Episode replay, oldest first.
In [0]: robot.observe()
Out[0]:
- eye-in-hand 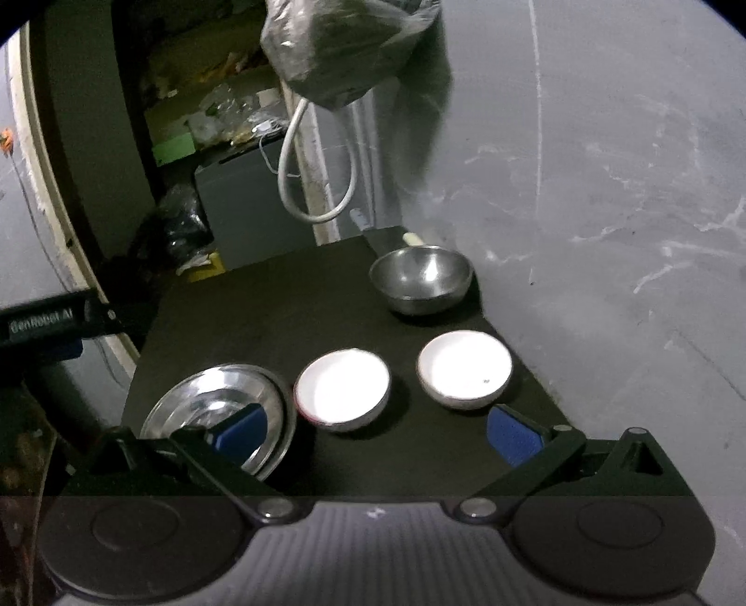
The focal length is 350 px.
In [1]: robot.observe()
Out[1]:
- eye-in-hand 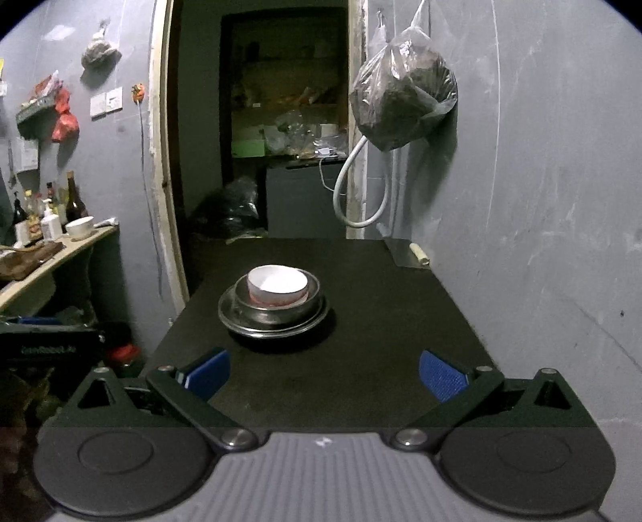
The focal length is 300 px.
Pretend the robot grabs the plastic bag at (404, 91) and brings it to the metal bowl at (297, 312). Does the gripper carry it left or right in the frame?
left
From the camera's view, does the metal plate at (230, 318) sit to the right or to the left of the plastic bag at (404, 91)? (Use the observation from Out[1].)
left
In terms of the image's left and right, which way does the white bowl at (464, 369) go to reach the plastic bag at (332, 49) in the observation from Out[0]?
left
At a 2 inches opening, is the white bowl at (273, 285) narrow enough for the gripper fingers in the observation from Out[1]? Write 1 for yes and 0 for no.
0
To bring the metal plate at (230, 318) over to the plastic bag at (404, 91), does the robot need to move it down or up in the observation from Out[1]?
up
